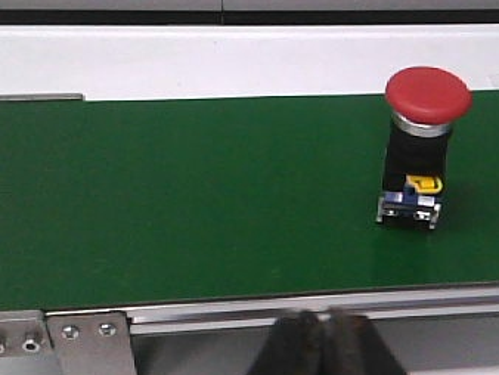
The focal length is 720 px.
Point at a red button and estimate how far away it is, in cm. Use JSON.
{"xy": [428, 96], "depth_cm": 32.1}
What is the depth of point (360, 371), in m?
0.097
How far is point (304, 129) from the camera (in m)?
0.411
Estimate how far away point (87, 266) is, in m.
0.331
